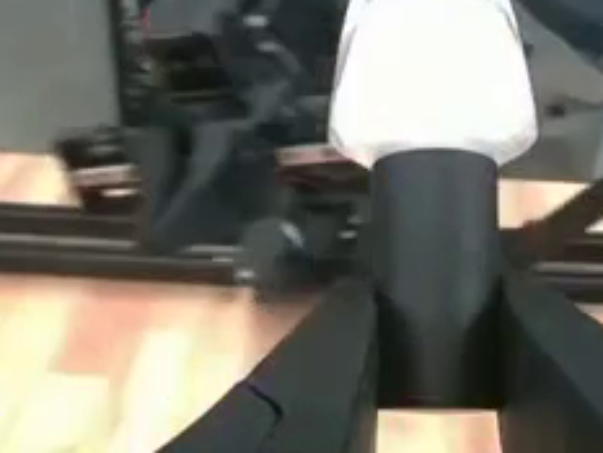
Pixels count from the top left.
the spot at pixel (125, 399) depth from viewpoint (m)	0.579
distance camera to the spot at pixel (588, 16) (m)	2.108
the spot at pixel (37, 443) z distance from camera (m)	0.548
